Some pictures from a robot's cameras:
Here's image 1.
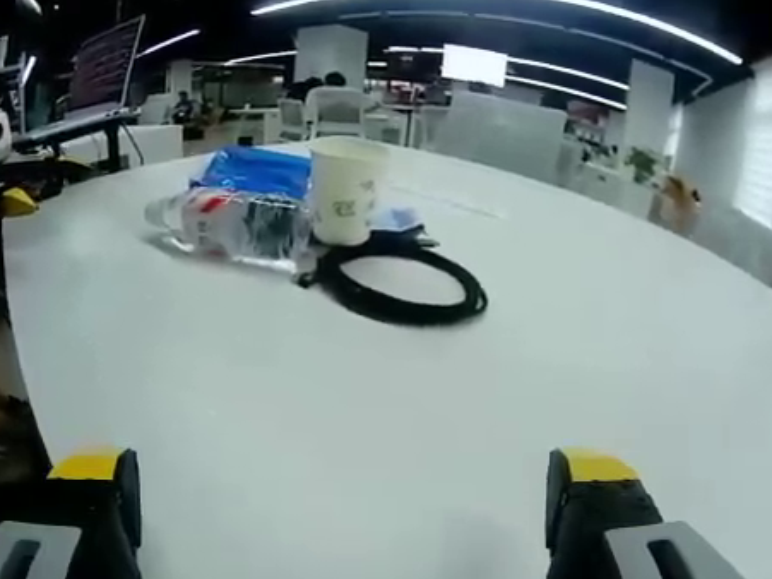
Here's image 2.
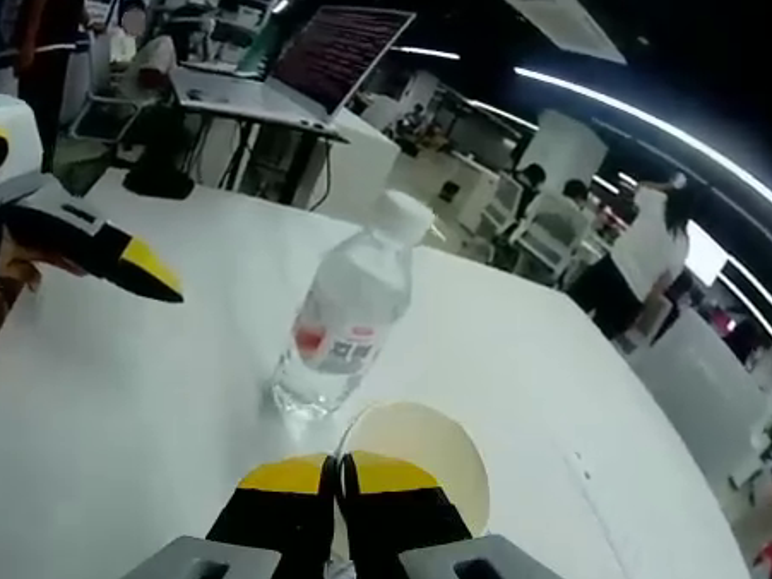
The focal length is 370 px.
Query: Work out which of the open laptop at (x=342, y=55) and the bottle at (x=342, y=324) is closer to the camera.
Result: the bottle
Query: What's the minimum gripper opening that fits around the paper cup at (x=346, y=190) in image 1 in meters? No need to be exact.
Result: 0.06 m
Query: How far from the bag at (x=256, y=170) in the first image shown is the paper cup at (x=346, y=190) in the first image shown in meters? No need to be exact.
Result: 0.14 m
